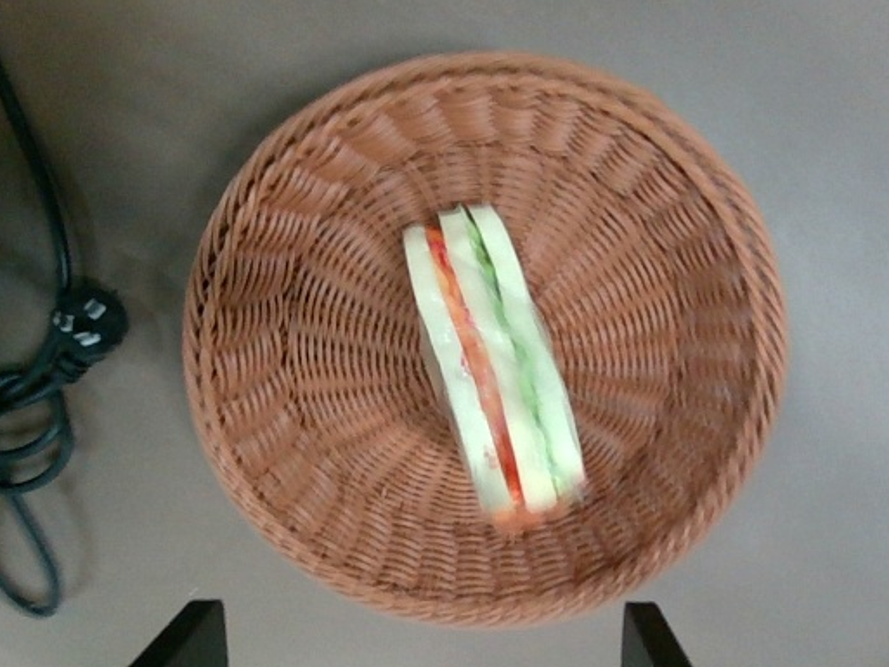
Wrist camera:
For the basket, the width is 28.9 cm.
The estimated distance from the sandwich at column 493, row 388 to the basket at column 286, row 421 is 14.3 cm.
